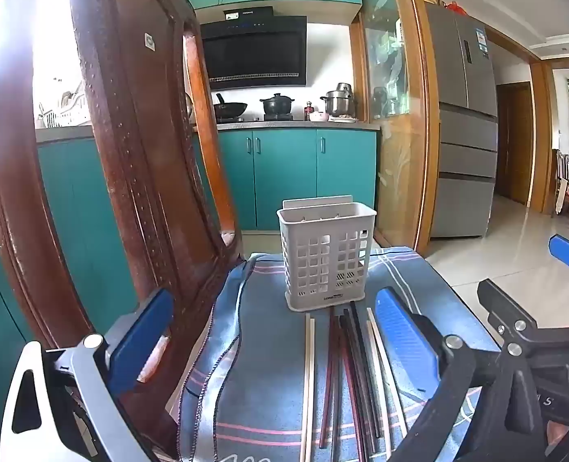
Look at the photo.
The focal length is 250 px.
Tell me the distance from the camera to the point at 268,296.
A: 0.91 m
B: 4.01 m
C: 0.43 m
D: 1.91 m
C
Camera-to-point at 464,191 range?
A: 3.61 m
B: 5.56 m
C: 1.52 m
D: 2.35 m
C
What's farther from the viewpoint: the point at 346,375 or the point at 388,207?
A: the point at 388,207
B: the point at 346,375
A
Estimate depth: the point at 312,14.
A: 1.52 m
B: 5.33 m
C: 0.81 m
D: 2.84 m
A
